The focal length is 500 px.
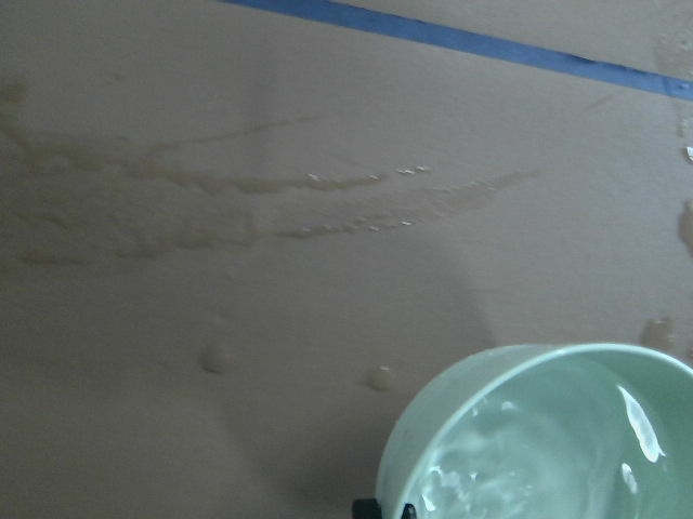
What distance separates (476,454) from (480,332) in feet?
0.196

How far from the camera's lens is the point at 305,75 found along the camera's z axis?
0.213 metres

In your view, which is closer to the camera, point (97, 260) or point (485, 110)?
point (97, 260)

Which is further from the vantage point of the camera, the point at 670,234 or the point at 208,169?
the point at 670,234

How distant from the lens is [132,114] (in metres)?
0.197

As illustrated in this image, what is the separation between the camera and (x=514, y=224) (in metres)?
0.233

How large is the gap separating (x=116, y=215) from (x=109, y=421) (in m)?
0.079

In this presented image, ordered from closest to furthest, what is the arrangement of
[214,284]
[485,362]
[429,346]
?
[485,362] → [214,284] → [429,346]

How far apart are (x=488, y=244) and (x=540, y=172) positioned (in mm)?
44

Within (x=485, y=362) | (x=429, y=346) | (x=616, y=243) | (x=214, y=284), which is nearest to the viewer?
(x=485, y=362)

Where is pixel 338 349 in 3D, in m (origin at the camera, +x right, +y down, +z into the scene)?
(-0.004, 0.037, 0.213)

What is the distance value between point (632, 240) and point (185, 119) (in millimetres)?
215

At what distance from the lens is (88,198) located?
19.2cm

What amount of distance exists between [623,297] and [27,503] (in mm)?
269

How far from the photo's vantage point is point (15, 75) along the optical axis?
0.616ft

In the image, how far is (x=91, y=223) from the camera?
19.2 centimetres

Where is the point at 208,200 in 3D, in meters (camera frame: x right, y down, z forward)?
(-0.056, -0.025, 0.202)

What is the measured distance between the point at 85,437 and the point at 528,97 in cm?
23.8

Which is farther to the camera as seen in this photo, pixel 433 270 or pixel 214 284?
pixel 433 270

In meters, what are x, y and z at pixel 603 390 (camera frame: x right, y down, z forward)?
(0.093, 0.047, 0.183)

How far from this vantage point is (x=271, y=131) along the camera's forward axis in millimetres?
209

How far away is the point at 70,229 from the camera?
0.191 meters

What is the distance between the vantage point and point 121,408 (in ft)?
0.633
